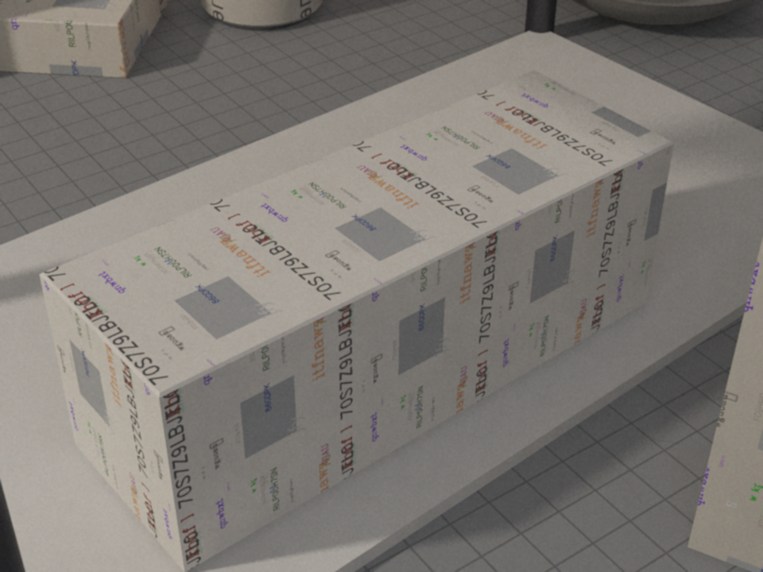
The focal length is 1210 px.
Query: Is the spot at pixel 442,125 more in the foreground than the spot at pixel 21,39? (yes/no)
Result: yes
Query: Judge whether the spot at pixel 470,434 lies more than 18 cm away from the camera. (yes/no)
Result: yes
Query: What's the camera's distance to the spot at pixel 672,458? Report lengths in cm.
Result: 39.5
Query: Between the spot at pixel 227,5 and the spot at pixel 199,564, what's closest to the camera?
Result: spot at pixel 199,564
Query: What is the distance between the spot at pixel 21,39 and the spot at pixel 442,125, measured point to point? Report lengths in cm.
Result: 27.2
